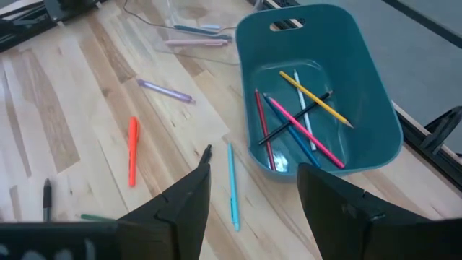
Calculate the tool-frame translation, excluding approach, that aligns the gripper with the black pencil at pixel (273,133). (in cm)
Right 6.2 cm, down 9.2 cm.
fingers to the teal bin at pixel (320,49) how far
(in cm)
39.8 cm.
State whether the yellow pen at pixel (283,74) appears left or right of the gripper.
Right.
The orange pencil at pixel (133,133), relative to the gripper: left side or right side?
Left.
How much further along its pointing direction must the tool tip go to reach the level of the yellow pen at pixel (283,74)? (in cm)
37.2 cm.
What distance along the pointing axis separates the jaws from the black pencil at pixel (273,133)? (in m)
0.285 m.
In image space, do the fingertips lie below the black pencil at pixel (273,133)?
Yes.
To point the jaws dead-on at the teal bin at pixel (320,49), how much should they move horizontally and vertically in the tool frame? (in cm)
Right 15.4 cm, up 4.6 cm.
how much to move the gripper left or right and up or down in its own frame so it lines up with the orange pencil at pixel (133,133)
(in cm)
Left 19.5 cm, down 10.4 cm.
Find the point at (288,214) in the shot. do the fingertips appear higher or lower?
Higher.
